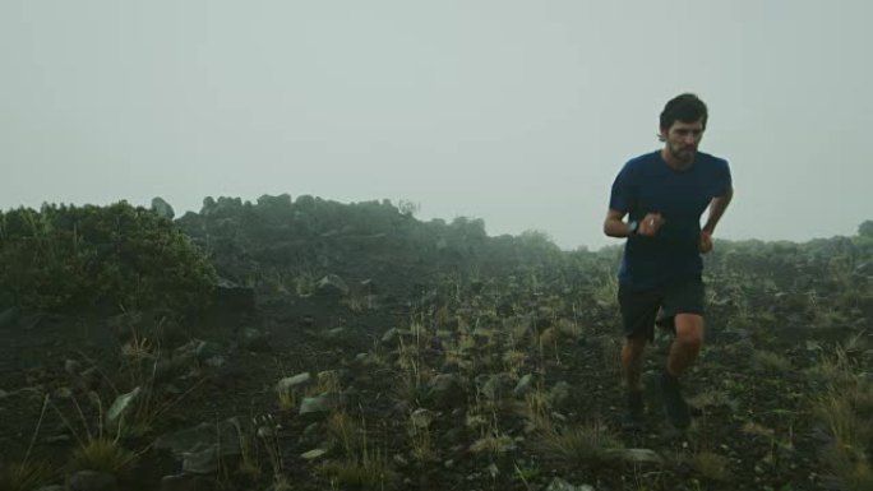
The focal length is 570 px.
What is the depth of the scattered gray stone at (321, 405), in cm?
471.1
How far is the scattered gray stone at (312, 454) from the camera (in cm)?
395.7
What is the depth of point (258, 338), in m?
6.62
